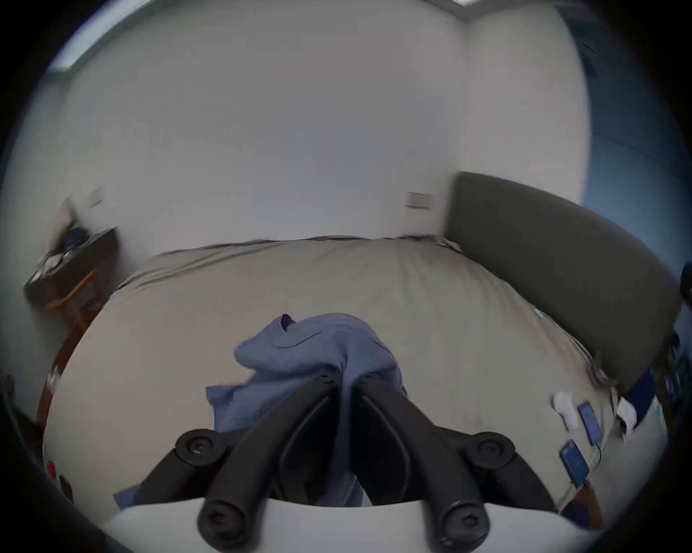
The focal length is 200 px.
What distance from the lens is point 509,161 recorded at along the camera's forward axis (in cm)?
77.1

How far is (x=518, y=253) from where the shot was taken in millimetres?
753

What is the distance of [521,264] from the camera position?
73.5 cm

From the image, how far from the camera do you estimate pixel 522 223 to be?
28.03 inches
